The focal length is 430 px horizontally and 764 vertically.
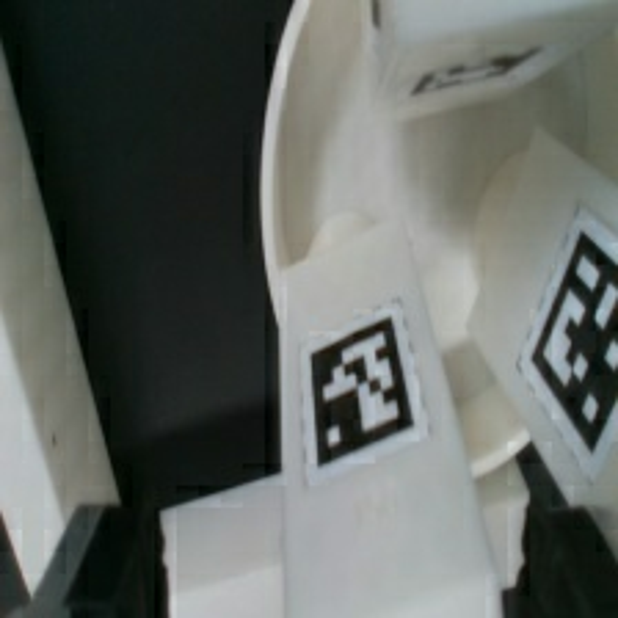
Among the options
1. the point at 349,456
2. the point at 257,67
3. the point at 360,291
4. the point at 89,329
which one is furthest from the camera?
the point at 89,329

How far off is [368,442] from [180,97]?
0.095 meters

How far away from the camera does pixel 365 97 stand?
0.140 metres

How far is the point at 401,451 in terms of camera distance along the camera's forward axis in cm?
8.6

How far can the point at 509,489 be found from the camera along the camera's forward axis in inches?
5.56

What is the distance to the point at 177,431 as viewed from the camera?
0.173 meters

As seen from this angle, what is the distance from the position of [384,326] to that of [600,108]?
8.1 centimetres

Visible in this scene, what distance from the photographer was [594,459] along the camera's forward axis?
0.093 m

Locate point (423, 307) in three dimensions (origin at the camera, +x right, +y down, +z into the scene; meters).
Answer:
(0.026, 0.000, 0.104)

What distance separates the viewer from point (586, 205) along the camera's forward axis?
0.102 m

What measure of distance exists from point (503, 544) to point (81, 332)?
15.5cm

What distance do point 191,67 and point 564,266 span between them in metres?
0.113

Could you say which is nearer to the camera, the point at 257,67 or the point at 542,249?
the point at 542,249

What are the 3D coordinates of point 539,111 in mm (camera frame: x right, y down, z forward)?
(73, -35, 142)

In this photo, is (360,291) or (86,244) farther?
(86,244)

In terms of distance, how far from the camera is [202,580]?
5.98 inches

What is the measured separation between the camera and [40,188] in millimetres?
152

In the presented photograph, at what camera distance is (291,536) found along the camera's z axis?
8.4cm

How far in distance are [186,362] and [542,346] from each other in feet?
0.394

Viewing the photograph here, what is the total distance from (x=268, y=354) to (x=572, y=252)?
10.1cm

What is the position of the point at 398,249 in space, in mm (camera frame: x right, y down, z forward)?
(23, -8, 116)

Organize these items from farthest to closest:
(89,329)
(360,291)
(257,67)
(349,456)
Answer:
(89,329) > (257,67) > (360,291) > (349,456)

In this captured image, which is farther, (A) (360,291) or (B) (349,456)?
(A) (360,291)
